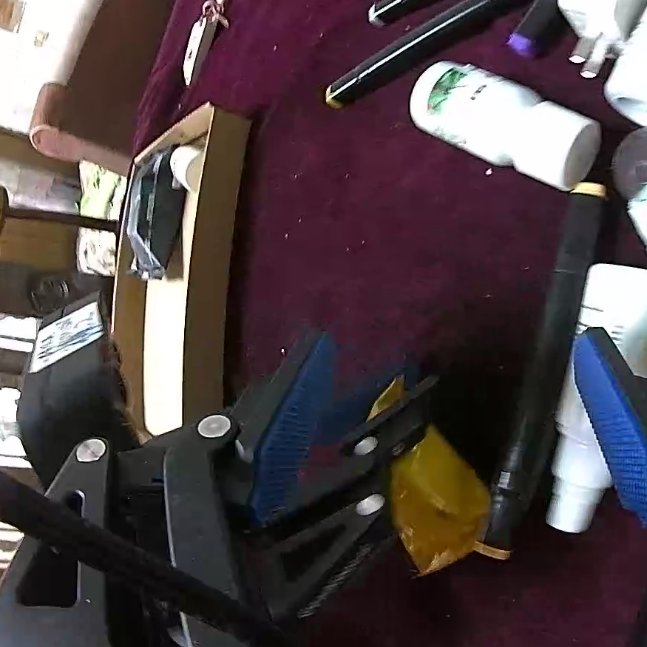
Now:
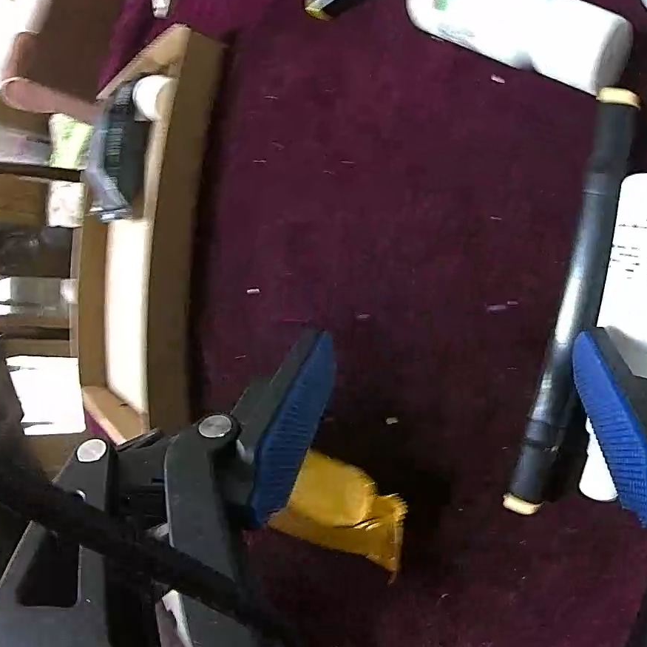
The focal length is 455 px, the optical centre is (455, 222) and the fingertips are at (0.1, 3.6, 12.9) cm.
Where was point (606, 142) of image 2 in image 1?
[577, 229]
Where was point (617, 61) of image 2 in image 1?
[585, 160]
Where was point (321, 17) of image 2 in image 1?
[334, 105]
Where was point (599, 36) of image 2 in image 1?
[569, 140]
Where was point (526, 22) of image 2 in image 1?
[507, 129]
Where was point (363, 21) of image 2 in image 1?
[372, 112]
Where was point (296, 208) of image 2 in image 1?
[316, 278]
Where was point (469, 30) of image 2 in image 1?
[458, 135]
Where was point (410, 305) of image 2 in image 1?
[411, 370]
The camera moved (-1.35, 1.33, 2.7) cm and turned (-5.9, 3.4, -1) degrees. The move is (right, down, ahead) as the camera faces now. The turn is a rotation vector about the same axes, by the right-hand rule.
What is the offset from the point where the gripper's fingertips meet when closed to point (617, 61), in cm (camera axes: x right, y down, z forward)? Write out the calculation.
In image 1: (585, 160)
Lens distortion: too large to triangulate
Depth ≈ 13.6 cm
Right of the camera ≈ 5.3 cm
Down from the camera ≈ -5.3 cm
From the fingertips = (right, down, depth) − fingertips = (5.3, -5.3, 13.6) − (0.1, 3.6, 12.9) = (5.2, -8.9, 0.7) cm
Would the fingertips close on that exact spot? no
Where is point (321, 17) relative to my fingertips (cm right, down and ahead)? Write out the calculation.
In image 1: (334, 105)
Lens distortion: too large to triangulate
Depth ≈ 21.9 cm
Right of the camera ≈ -7.2 cm
Down from the camera ≈ -11.1 cm
From the fingertips = (right, down, depth) − fingertips = (-7.2, -11.1, 21.9) − (0.1, 3.6, 12.9) = (-7.3, -14.7, 9.0) cm
Would the fingertips close on that exact spot? no
